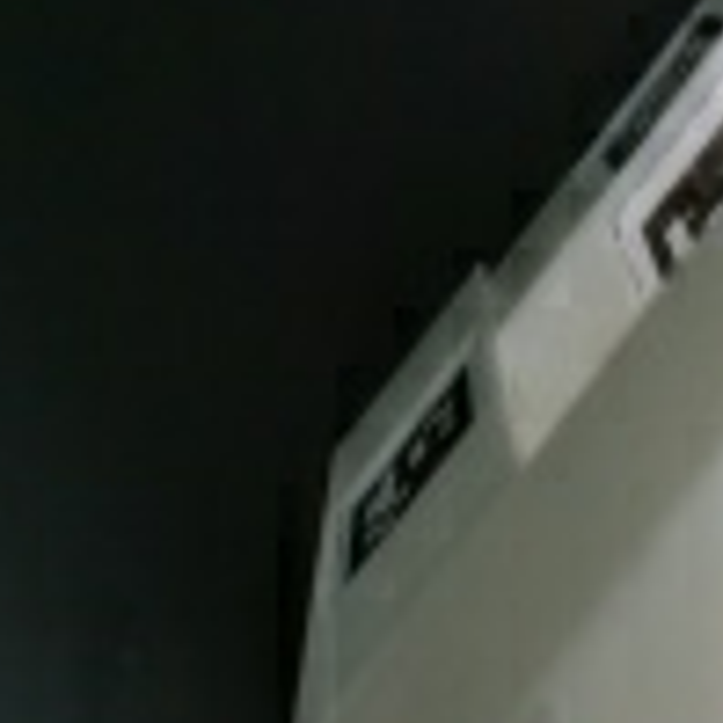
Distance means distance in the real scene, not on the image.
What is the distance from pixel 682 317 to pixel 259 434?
0.097 metres

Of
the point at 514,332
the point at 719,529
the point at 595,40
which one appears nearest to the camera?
the point at 719,529

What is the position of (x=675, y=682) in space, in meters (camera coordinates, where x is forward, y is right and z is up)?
(0.090, 0.025, -0.015)

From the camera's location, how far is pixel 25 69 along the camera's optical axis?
0.187 m

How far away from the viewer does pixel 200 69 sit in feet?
0.608

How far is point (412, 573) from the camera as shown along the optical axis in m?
0.134

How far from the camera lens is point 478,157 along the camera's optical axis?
0.185 meters

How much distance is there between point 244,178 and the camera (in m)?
0.187

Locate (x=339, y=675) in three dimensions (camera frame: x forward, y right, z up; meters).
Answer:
(0.134, -0.003, -0.020)

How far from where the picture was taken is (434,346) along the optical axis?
0.181 m

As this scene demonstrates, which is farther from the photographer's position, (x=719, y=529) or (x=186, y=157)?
(x=186, y=157)

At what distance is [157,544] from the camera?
195 millimetres

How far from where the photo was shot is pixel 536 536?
0.351 ft

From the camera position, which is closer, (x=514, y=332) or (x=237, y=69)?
(x=514, y=332)

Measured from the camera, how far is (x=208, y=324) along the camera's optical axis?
0.190 meters

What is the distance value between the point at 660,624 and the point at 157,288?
4.55 inches

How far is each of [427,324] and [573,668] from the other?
0.325 ft

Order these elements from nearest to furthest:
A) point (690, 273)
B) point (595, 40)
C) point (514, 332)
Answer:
point (690, 273) < point (514, 332) < point (595, 40)

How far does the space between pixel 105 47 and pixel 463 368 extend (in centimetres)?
6.4

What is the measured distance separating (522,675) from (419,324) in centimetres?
9.6

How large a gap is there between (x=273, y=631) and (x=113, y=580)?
0.026m

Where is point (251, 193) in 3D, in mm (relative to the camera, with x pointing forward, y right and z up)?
(187, -17, 15)

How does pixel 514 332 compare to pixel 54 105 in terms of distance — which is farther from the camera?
pixel 54 105
